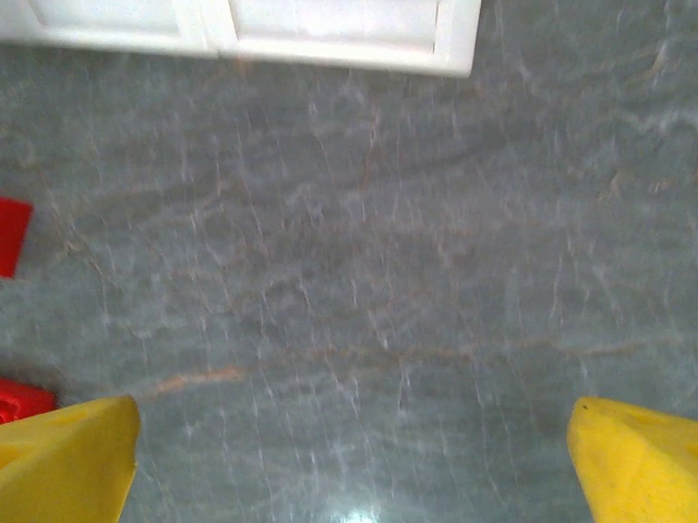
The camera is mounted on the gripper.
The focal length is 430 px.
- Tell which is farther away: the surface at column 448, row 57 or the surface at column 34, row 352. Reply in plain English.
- It would be the surface at column 34, row 352.
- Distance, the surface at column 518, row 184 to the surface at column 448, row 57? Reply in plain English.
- Roughly 6.2 centimetres in a straight line.
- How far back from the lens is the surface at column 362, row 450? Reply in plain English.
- 19.3 centimetres.
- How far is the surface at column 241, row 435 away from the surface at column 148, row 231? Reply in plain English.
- I get 12.1 centimetres.
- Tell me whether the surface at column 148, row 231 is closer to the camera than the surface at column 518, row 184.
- No.
